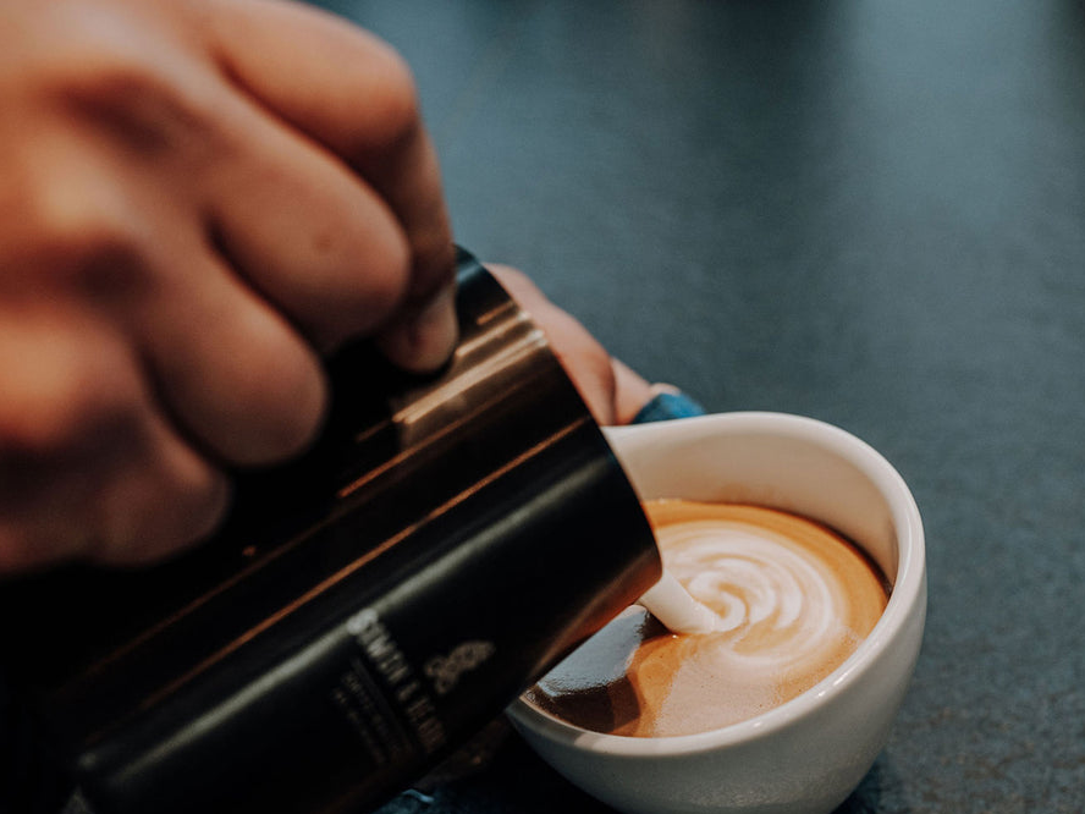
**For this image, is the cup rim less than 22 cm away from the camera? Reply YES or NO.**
NO.

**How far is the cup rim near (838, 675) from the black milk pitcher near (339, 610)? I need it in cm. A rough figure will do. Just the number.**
10

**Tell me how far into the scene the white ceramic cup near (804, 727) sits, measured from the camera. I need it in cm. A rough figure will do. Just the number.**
34

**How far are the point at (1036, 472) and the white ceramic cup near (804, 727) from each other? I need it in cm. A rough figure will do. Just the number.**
16

